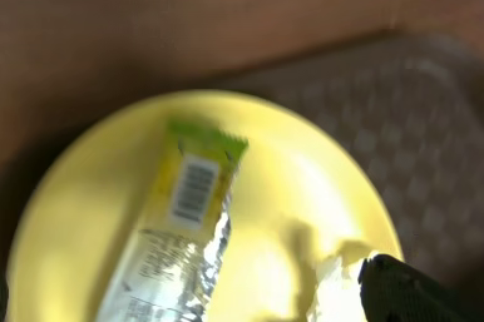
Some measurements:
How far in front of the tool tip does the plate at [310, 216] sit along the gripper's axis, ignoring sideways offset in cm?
10.2 centimeters

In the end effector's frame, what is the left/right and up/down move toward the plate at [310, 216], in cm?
right: 6.8 centimeters, down: 6.0 centimeters

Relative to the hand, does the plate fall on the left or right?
right

